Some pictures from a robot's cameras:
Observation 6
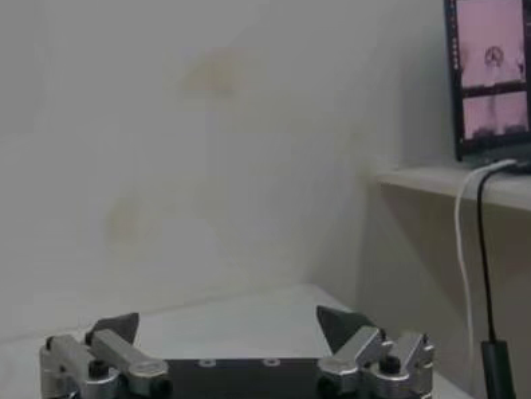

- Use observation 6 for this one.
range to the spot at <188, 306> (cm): 64
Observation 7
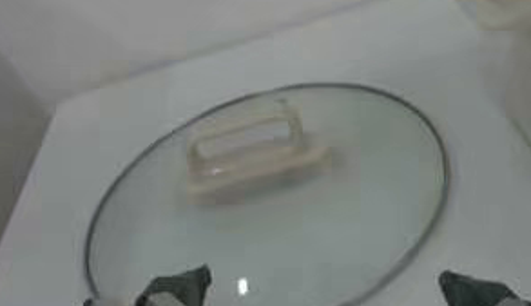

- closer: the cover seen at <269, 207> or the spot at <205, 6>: cover seen at <269, 207>
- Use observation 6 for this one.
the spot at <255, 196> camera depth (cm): 66
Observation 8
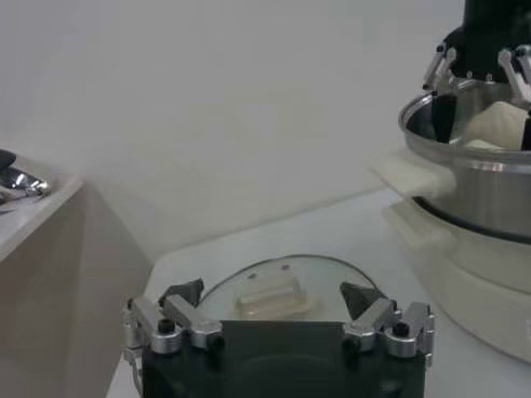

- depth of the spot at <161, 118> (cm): 63
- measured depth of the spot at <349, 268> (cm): 53
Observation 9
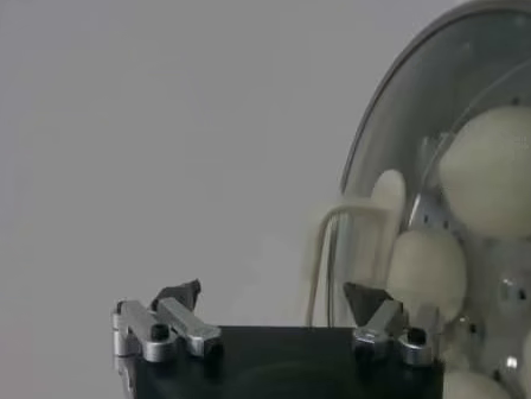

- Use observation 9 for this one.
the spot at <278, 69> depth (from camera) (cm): 51
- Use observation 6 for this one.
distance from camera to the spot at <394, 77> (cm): 72
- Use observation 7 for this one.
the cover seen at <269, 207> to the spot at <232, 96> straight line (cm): 18
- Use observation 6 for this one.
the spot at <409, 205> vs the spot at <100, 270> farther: spot at <409, 205>
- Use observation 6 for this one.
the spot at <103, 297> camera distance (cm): 60
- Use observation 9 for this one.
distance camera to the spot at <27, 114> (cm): 47
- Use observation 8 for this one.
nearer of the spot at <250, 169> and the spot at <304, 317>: spot at <304, 317>
